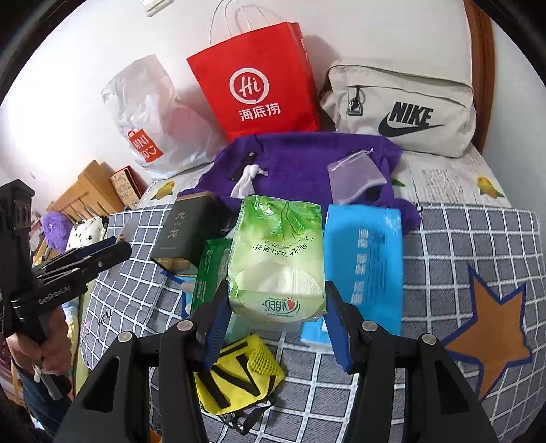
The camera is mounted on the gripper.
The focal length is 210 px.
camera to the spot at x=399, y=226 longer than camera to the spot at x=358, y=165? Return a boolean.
false
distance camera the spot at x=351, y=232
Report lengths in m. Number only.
0.208
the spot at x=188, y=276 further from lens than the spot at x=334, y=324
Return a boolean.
true
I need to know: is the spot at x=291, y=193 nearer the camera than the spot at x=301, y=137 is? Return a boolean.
true
